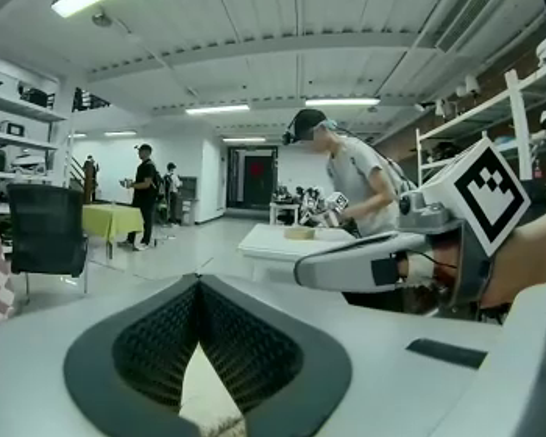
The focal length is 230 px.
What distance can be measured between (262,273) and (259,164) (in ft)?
14.85

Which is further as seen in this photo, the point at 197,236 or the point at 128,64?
the point at 197,236

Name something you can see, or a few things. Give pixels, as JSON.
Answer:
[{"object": "bag", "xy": [206, 394]}]

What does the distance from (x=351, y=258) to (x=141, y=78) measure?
14.256ft

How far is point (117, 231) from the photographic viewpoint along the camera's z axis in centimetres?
262.4

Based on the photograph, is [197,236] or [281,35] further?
[197,236]

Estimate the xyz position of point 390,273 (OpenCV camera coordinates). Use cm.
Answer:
(8.8, 4.2, 18.1)

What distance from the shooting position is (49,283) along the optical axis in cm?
159.9

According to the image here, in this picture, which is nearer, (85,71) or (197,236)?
(85,71)

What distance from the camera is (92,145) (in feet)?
15.97

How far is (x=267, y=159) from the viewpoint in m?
5.58

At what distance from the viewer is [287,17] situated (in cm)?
206.8

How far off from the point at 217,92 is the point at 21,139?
135.79 inches

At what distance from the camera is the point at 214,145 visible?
5.36 m

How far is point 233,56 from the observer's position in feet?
8.26

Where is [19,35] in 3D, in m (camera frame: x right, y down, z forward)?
(-3.070, -2.222, 1.215)

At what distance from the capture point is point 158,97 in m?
3.97

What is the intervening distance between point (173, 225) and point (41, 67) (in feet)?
14.26
